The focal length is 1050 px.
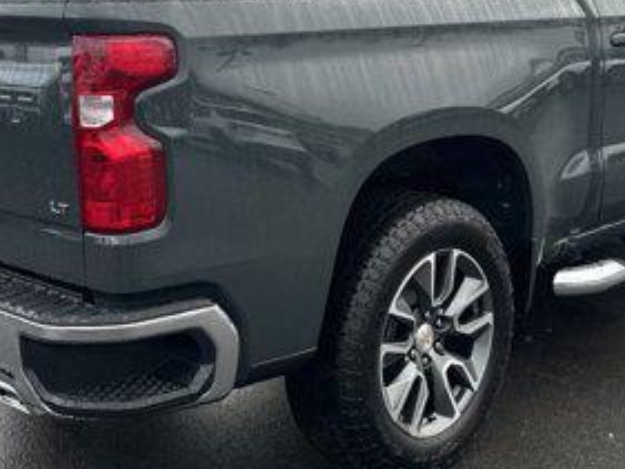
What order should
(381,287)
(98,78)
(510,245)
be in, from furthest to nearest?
(510,245) → (381,287) → (98,78)

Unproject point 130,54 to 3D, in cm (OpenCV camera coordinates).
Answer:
(-43, -43, 245)

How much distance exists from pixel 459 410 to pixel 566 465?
39 cm

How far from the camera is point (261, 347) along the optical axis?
281 centimetres

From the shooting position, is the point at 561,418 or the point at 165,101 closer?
the point at 165,101

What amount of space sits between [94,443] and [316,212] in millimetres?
1383

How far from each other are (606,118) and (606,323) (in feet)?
4.02

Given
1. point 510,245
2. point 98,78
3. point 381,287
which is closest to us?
point 98,78

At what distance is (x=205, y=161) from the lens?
8.46 ft

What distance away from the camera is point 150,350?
2.63m

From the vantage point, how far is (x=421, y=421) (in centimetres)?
332

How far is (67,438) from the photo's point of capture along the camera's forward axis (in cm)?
374

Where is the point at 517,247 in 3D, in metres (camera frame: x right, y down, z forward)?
(0.73, 0.04, 3.74)

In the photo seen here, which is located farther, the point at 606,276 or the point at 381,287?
the point at 606,276

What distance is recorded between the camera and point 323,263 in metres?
2.91

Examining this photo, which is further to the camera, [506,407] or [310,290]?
[506,407]

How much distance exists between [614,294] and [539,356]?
934 millimetres

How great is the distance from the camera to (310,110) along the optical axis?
9.13ft

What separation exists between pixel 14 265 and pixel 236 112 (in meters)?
0.75

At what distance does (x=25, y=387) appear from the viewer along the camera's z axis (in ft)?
8.60

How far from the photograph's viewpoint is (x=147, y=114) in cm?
248

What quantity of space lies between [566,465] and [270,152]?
1.52 m

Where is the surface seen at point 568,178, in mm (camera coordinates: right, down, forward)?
(901, -198, 3697)
